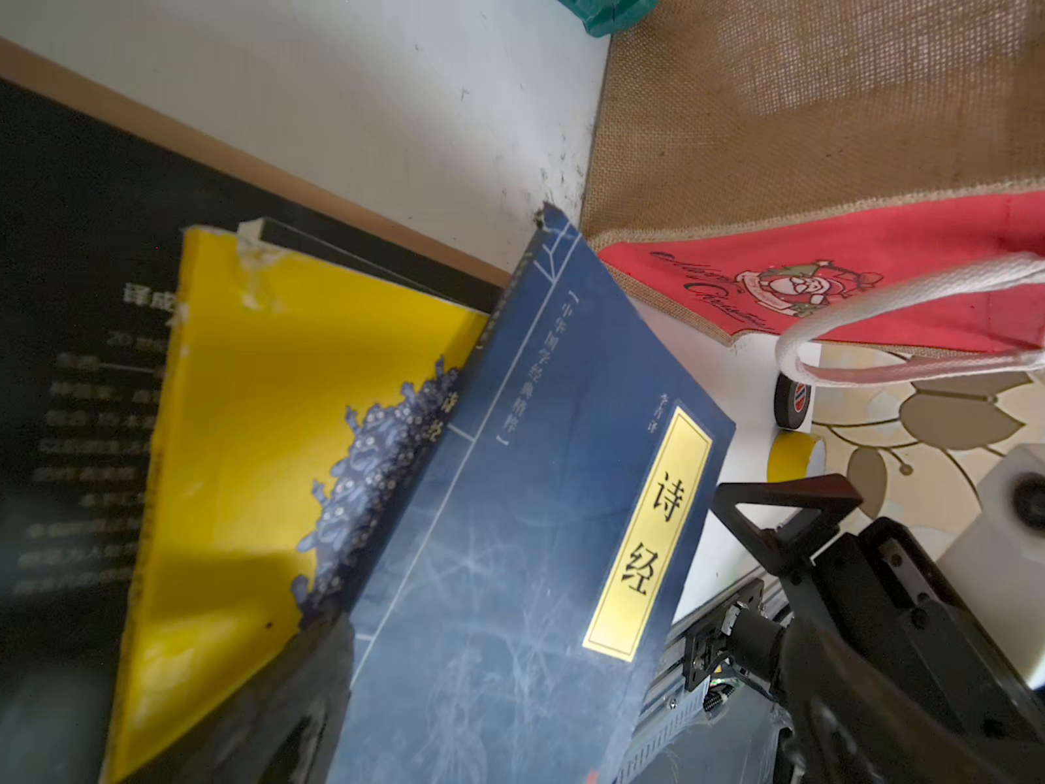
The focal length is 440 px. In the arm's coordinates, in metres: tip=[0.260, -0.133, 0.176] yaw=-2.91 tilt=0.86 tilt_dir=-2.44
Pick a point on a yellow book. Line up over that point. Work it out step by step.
Yellow book: at (305, 347)
Where the gripper would land: (468, 572)
Offset right in the image ≈ -0.036 m
Offset up in the image ≈ 0.059 m
Image right, in the arm's axes = (cos(yaw), sin(yaw)) = (cos(-2.91), sin(-2.91)) = (-0.973, -0.230)
Image up, in the arm's axes = (-sin(yaw), cos(yaw)) = (0.230, -0.973)
Move = offset right × image right + offset up × image up = -0.036 × (-0.973, -0.230) + 0.059 × (0.230, -0.973) = (0.049, -0.049) m
Target = tip + move = (0.260, -0.133) + (0.049, -0.049) = (0.309, -0.182) m
Length of the move = √(0.049² + (-0.049)²) = 0.069 m
Lined up before the move (within 0.02 m)? 0.069 ≥ 0.02, so no
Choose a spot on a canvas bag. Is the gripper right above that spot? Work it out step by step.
Canvas bag: at (833, 151)
Where the gripper would land: (468, 572)
Offset right in the image ≈ 0.192 m
Offset up in the image ≈ 0.145 m
Image right, in the arm's axes = (cos(yaw), sin(yaw)) = (cos(-2.91), sin(-2.91)) = (-0.973, -0.230)
Image up, in the arm's axes = (-sin(yaw), cos(yaw)) = (0.230, -0.973)
Move = offset right × image right + offset up × image up = 0.192 × (-0.973, -0.230) + 0.145 × (0.230, -0.973) = (-0.153, -0.185) m
Target = tip + move = (0.260, -0.133) + (-0.153, -0.185) = (0.107, -0.318) m
Length of the move = √((-0.153)² + (-0.185)²) = 0.240 m
Lined up (within 0.02 m)? 0.240 ≥ 0.02, so no
